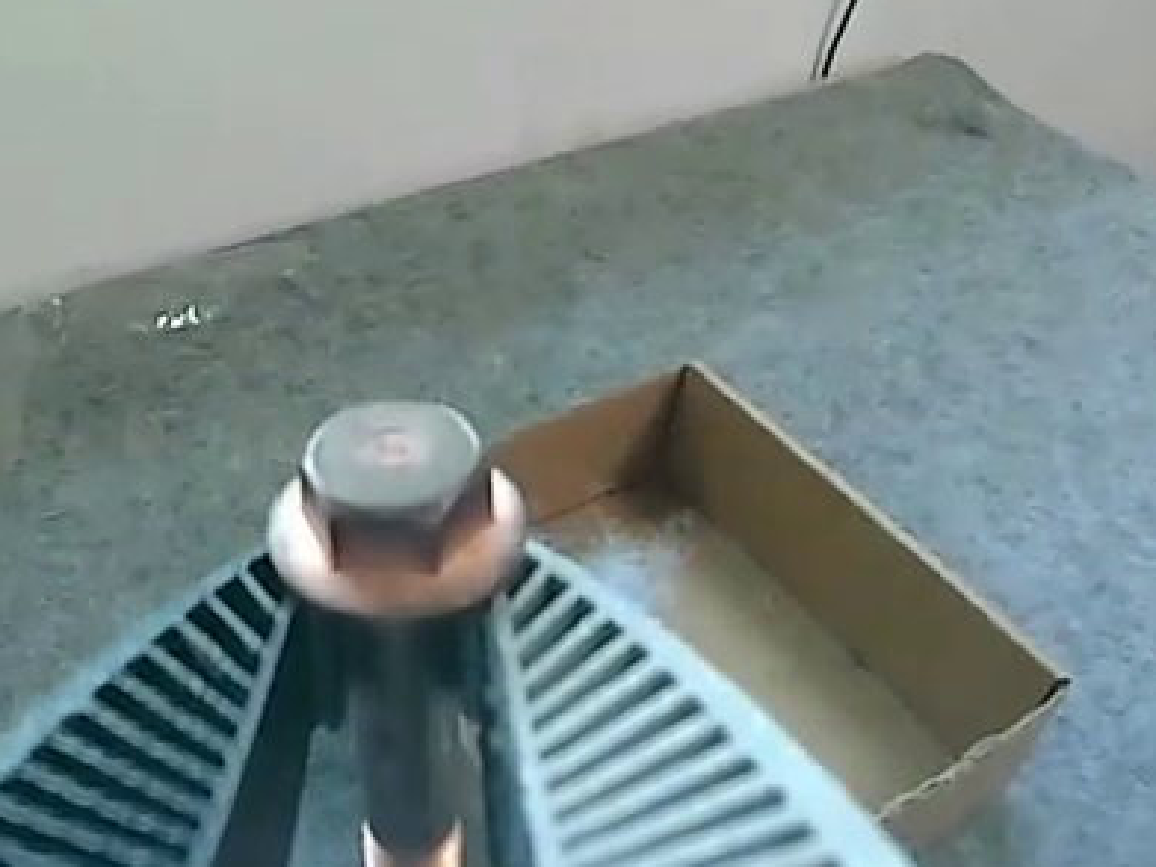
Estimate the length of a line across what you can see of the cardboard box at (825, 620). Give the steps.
Physical size ≈ 16.1 cm
Edges: (573, 408), (1010, 776)
Apparent size = sqrt((1010 - 573)^2 + (776 - 408)^2) = 571 px
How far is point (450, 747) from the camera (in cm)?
12.3
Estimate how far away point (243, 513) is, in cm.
45.1
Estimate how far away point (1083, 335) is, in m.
0.561
